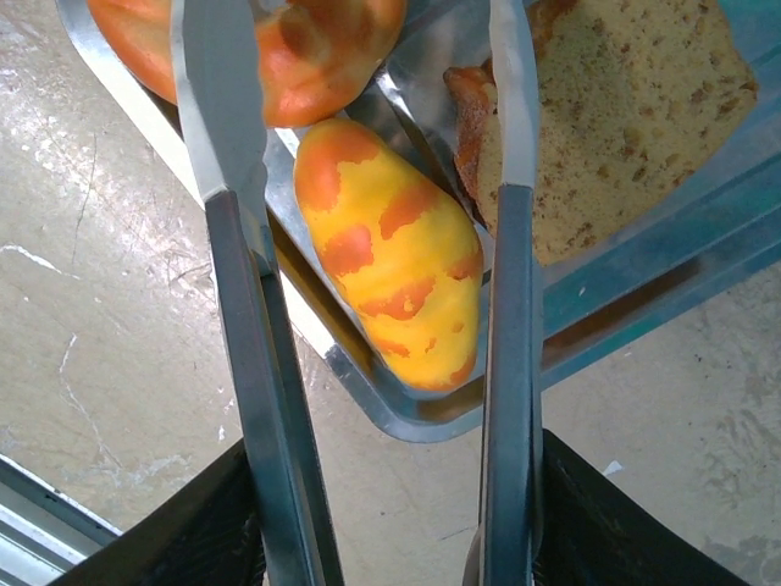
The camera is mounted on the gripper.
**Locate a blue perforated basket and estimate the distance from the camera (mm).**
There isn't a blue perforated basket in this view.

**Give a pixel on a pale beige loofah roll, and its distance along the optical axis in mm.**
I can't see the pale beige loofah roll here.

**Find any roll and give the pixel.**
(391, 250)

